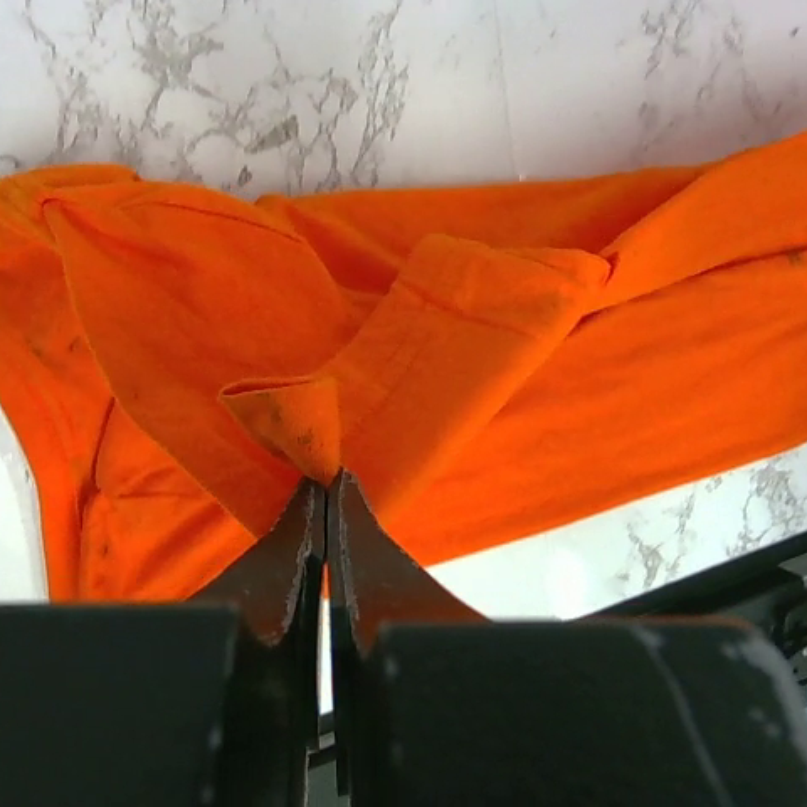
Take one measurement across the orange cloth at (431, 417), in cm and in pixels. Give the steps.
Physical size: about 18.8 cm
Edges: (417, 191), (440, 560)
Size in the image = sqrt((440 - 417)^2 + (560 - 191)^2) = 370 px
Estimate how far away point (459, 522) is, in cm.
35.0
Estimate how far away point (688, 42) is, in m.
0.327
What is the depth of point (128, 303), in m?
0.253
